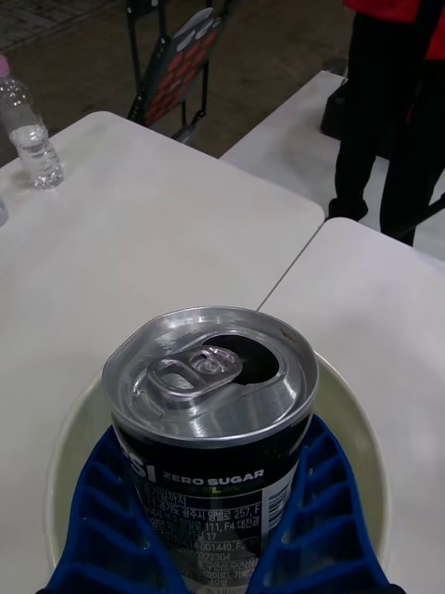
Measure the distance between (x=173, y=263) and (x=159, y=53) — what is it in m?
0.45

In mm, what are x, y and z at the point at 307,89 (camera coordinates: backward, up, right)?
(-2451, 1419, 583)

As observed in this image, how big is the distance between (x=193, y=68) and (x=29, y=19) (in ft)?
10.22

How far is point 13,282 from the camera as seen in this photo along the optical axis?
1.888 ft

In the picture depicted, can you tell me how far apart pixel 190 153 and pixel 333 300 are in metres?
0.43

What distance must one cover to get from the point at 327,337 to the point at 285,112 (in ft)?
7.10

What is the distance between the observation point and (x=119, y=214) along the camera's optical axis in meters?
0.66

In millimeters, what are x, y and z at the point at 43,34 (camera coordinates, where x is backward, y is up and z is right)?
(-2830, 2071, -1398)

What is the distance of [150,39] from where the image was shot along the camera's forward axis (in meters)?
2.76

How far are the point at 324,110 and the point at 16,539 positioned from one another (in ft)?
8.38

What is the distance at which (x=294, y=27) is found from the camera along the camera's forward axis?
303.0 centimetres

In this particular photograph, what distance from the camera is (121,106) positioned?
222.5 centimetres

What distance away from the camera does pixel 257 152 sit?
2.06 metres

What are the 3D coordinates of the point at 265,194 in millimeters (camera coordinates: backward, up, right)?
(-687, 197, 84)

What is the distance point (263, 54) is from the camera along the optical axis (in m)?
2.75

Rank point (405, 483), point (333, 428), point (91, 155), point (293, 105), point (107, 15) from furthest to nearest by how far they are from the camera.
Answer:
point (107, 15) → point (293, 105) → point (91, 155) → point (405, 483) → point (333, 428)

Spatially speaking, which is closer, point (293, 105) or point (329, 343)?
point (329, 343)

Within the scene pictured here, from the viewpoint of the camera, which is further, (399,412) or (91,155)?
(91,155)

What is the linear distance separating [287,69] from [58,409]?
9.481ft

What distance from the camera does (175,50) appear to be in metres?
0.74

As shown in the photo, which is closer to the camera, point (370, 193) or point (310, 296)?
point (310, 296)

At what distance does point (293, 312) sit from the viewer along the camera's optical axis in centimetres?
54.7

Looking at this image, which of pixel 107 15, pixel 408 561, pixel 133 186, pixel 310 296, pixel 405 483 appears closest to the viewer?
pixel 408 561
